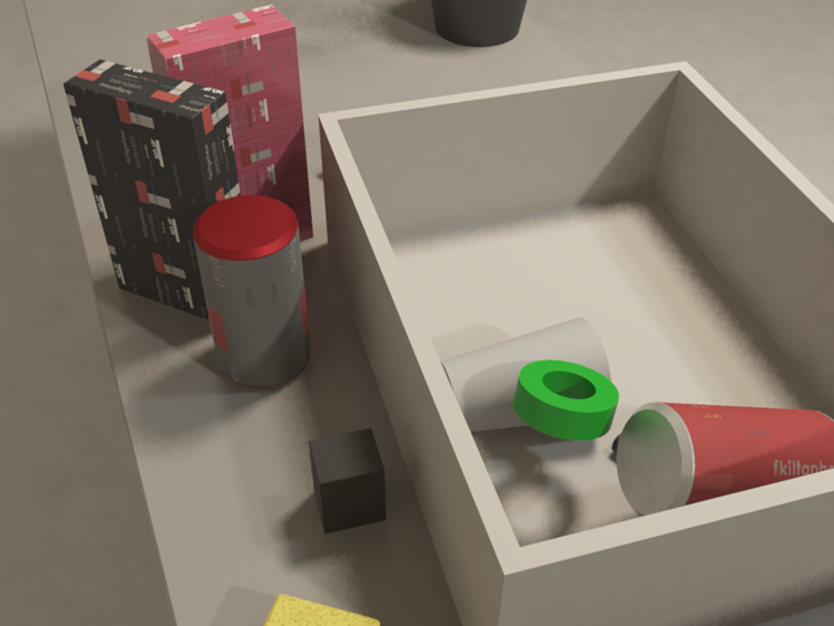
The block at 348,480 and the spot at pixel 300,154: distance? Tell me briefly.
Looks like 0.288 m.
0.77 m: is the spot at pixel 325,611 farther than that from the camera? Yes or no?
no
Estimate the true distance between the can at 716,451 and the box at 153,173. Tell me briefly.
Around 0.394 m.
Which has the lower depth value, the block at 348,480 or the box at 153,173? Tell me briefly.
Pretty sure it's the block.
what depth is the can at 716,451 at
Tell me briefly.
Its depth is about 0.502 m.
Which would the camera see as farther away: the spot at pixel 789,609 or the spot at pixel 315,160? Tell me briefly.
The spot at pixel 315,160 is deeper.
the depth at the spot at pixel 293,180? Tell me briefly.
0.737 m.
